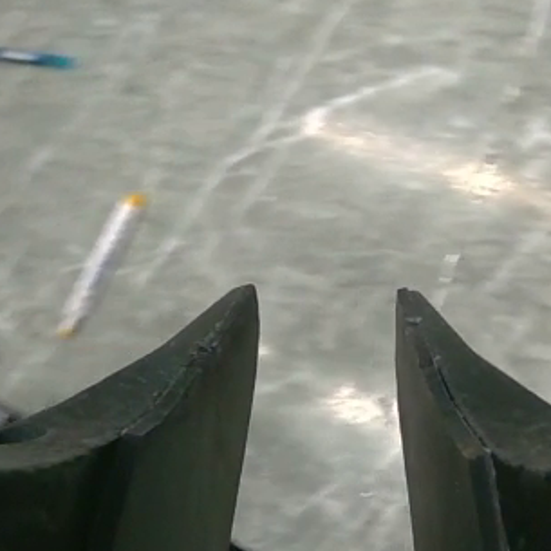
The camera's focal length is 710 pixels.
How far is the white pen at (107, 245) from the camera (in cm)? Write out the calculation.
True size ≈ 11.4 cm
Endpoints: (62, 336), (135, 193)
Size in the image = √((135 - 62)² + (336 - 193)²) = 161 px
Depth = focal length · true size / size in the image = 710 · 11.4 / 161 = 50.3 cm
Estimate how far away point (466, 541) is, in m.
0.06
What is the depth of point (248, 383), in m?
0.14
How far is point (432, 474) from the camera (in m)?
0.08
